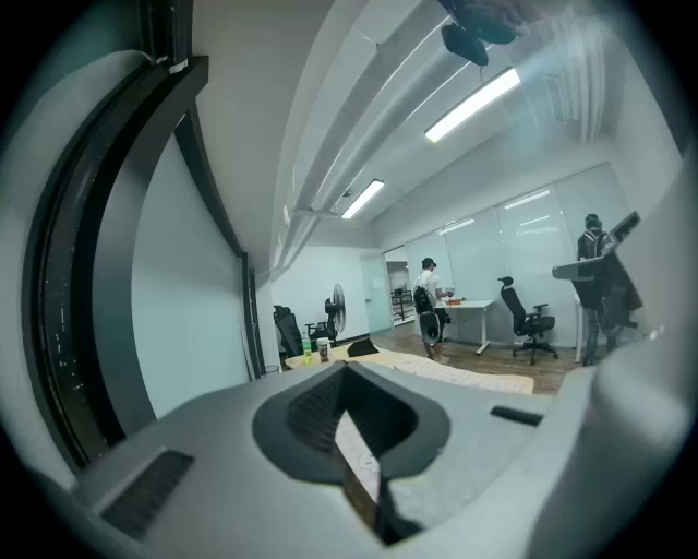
- spatial distance point (455, 281) to point (384, 169) (m): 2.44
- farther from camera (point (384, 169) vs point (307, 312)): point (307, 312)
- point (195, 292) camera depth (m): 0.56
- closest between point (376, 248) and point (455, 281): point (455, 281)
- depth of point (467, 175) (m): 2.27
- point (372, 228) ↔ point (307, 312) distance (m): 3.02
- point (372, 228) range from camera (m): 4.74
